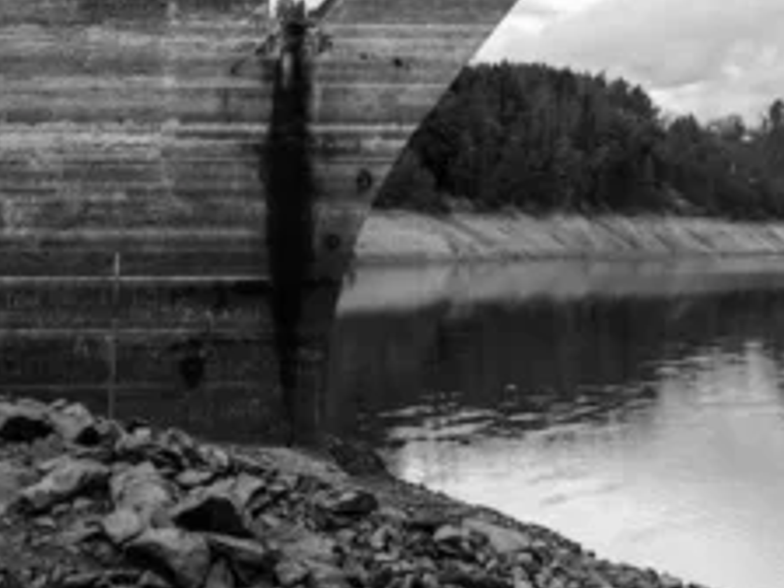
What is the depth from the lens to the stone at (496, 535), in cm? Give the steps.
Edge pixels: (463, 530), (529, 549)
True size across the line of sight ≈ 34.8 cm
Apparent size = sqrt((529 - 463)^2 + (549 - 530)^2) = 69 px
Focal length ≈ 1750 px
Depth = focal length * true size / apparent size = 1750 * 34.8 / 69 = 882.6 cm
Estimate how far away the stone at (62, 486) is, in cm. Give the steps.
Edge pixels: (17, 500), (107, 467)
True size across the line of sight ≈ 39.4 cm
Apparent size = sqrt((107 - 17)^2 + (500 - 467)^2) = 96 px
Depth = focal length * true size / apparent size = 1750 * 39.4 / 96 = 718.2 cm
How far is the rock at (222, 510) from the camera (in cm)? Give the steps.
Edge pixels: (174, 507), (254, 507)
True size across the line of sight ≈ 30.5 cm
Apparent size = 254 - 174 = 80 px
Depth = focal length * true size / apparent size = 1750 * 30.5 / 80 = 667.2 cm
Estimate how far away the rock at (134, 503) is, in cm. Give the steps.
Edge pixels: (134, 465), (134, 538)
True size across the line of sight ≈ 29.6 cm
Apparent size = 538 - 465 = 73 px
Depth = focal length * true size / apparent size = 1750 * 29.6 / 73 = 709.6 cm
